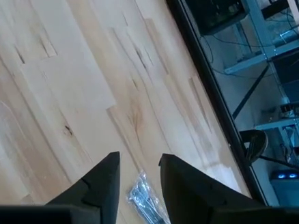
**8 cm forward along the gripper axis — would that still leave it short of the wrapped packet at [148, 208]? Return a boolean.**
True

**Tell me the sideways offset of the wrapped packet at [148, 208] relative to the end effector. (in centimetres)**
For the wrapped packet at [148, 208]: 2.2 cm to the right.

